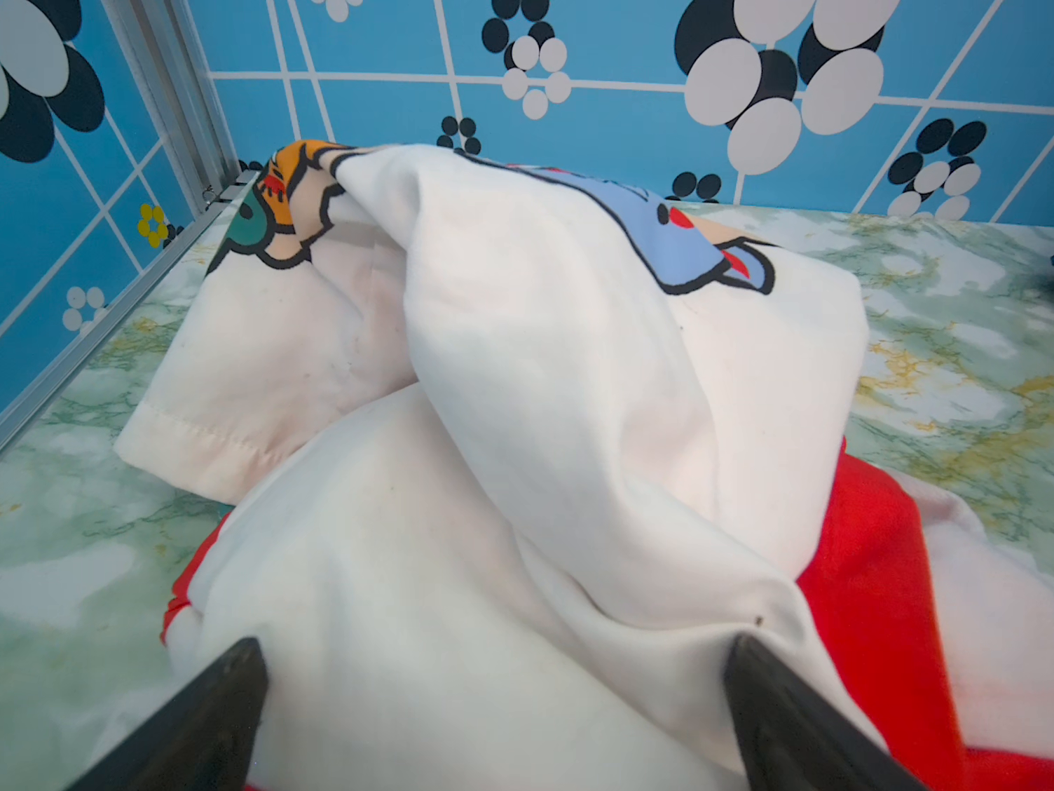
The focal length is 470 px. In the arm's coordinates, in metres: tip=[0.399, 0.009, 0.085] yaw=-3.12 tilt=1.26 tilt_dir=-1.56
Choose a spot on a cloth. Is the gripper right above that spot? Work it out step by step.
Cloth: pixel (648, 440)
Spot straight below the gripper: (479, 748)
Offset right in the picture ≈ 0.032 m
Offset up in the picture ≈ 0.029 m
Picture right, in the arm's axes = (cos(yaw), sin(yaw)) = (cos(-3.12), sin(-3.12)) = (-1.000, -0.022)
Picture up, in the arm's axes = (-sin(yaw), cos(yaw)) = (0.022, -1.000)
Move = offset right × picture right + offset up × picture up = 0.032 × (-1.000, -0.022) + 0.029 × (0.022, -1.000) = (-0.031, -0.030) m
New position = tip + move = (0.399, 0.009) + (-0.031, -0.030) = (0.368, -0.021) m
Distance to move = √((-0.031)² + (-0.030)²) = 0.043 m
Lined up (within 0.02 m)? 0.043 ≥ 0.02, so no
